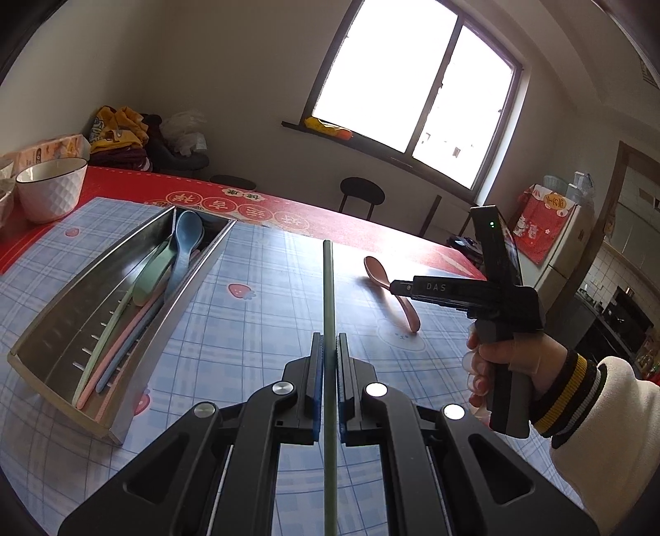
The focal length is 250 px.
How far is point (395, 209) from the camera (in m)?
1.47
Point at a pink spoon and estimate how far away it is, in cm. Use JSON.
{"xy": [374, 269], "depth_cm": 38.2}
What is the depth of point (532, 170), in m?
1.44
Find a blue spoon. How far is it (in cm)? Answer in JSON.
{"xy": [189, 231], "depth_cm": 26.7}
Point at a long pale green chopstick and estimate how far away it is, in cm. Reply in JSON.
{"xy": [124, 302], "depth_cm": 17.0}
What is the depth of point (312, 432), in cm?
6.6
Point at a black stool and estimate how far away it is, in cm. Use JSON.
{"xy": [356, 186], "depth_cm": 126.3}
